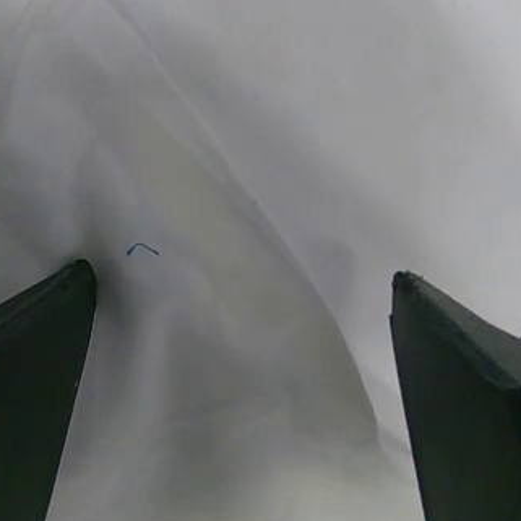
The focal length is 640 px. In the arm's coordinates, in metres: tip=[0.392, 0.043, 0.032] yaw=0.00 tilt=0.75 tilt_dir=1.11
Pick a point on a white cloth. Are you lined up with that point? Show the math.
White cloth: pixel (465, 51)
Where the gripper would land, going straight down: (215, 260)
Offset right in the image: about 0.072 m
Offset up in the image: about 0.055 m
Image right, in the arm's axes = (cos(yaw), sin(yaw)) = (cos(0.00), sin(0.00)) = (1.000, 0.000)
Image up, in the arm's axes = (-sin(yaw), cos(yaw)) = (0.000, 1.000)
Move = offset right * image right + offset up * image up = 0.072 * (1.000, 0.000) + 0.055 * (0.000, 1.000) = (0.072, 0.055) m
New position = tip + move = (0.392, 0.043) + (0.072, 0.055) = (0.464, 0.098) m
Length of the move = sqrt(0.072^2 + 0.055^2) = 0.091 m
Lined up (within 0.02 m)? 0.091 >= 0.02, so no
